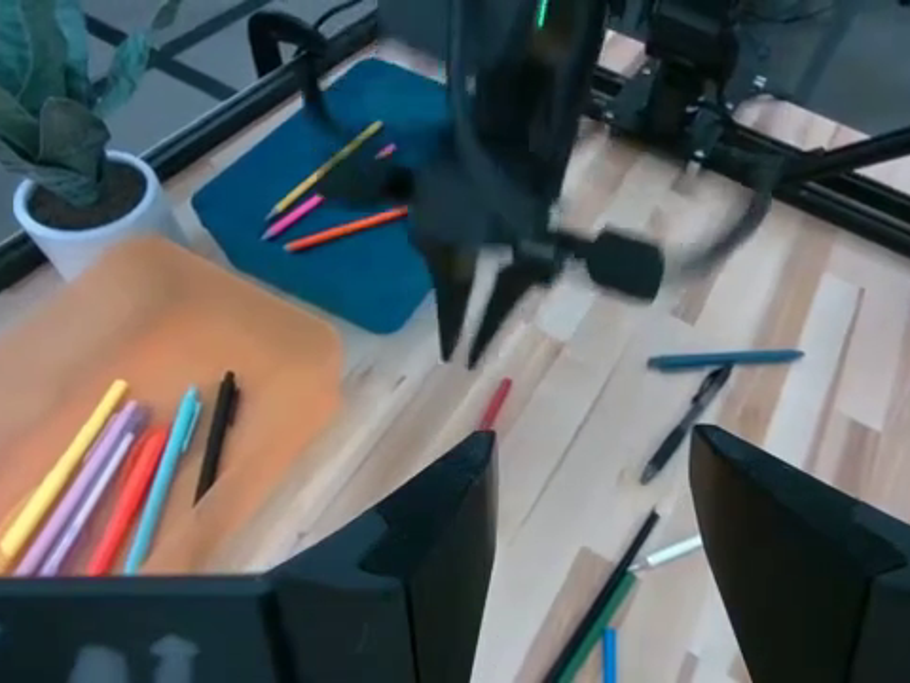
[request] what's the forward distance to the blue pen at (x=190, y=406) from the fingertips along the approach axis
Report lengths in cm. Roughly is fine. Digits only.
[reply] 30
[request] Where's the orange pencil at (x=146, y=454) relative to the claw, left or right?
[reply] left
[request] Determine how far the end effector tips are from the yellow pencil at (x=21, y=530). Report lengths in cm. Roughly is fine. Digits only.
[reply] 43
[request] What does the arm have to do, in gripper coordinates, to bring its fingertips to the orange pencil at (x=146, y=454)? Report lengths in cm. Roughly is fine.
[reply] left 27, down 15, forward 27
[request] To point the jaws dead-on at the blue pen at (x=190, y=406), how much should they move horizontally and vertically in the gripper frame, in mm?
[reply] left 259, down 134
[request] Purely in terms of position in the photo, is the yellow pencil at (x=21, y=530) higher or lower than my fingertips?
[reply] lower
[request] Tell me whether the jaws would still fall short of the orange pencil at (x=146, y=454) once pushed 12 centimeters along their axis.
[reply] yes
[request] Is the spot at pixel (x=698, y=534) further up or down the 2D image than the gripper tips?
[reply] down
